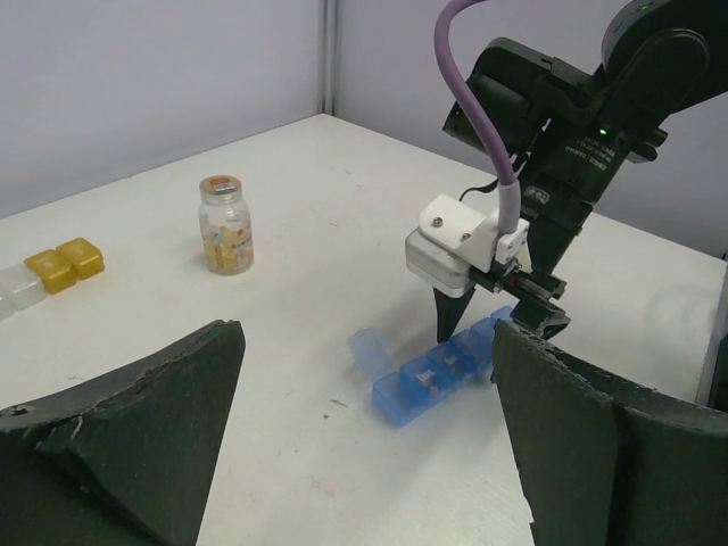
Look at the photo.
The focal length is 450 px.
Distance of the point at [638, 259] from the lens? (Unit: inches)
21.6 in, roughly.

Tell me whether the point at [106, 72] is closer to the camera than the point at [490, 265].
No.

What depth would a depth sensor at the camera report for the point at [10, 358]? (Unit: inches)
I'd say 14.5 in.

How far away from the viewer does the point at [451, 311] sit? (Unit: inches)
I'd say 14.6 in.

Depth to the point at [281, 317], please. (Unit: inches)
I'd say 16.8 in.

